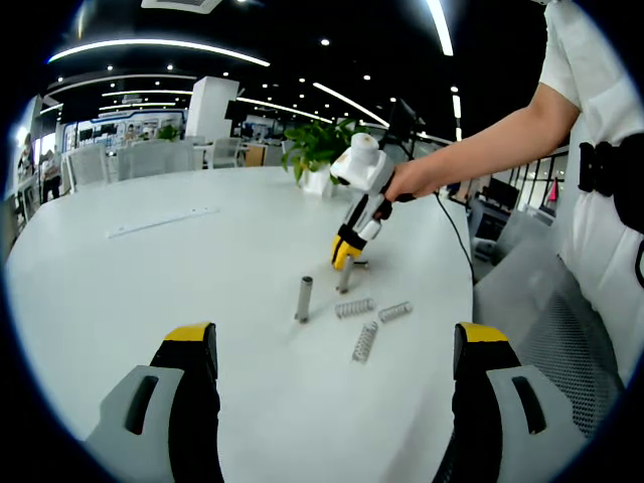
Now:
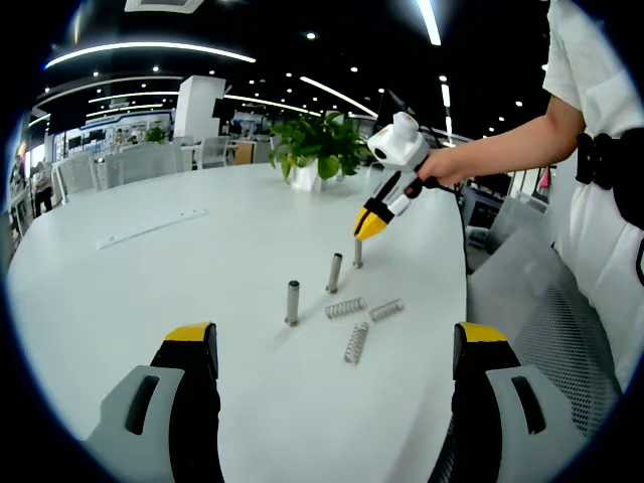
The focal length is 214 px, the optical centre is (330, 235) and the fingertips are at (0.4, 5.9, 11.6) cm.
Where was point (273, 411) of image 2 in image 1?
[277, 407]
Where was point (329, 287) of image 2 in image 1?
[339, 287]
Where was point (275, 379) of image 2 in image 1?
[281, 376]
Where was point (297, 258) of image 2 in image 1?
[305, 258]
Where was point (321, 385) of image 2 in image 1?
[328, 383]
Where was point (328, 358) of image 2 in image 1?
[335, 357]
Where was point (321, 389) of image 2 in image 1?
[328, 387]
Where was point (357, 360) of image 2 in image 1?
[366, 358]
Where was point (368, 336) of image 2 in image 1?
[377, 336]
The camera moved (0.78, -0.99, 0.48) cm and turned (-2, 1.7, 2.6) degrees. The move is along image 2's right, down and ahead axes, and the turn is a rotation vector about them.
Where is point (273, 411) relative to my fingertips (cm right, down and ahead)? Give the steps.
In image 1: (277, 407)
Lens distortion: too large to triangulate
Depth ≈ 12.9 cm
Right of the camera ≈ -4.8 cm
Down from the camera ≈ 14.7 cm
From the fingertips = (right, down, depth) - fingertips = (-4.8, 14.7, 12.9) - (0.4, 5.9, 11.6) = (-5.2, 8.8, 1.3) cm
Between the fingers? no
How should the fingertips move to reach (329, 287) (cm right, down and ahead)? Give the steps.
In image 1: (339, 287)
Lens distortion: small
Corrected for the turn = (339, 287) rotated by (2, -1.7, -2.6) degrees = (335, 279)
Parallax in y = 279 - 287 = -8 px, too small to triangulate
Depth ≈ 28.6 cm
Right of the camera = (x - centre x) * depth / focal length = (329 - 330) * 28.6 / 214 = -0.1 cm
Down from the camera = (y - centre y) * depth / focal length = (287 - 235) * 28.6 / 214 = 6.9 cm
From the fingertips = (right, down, depth) - fingertips = (-0.1, 6.9, 28.6) - (0.4, 5.9, 11.6) = (-0.5, 1.0, 17.0) cm
Between the fingers? no
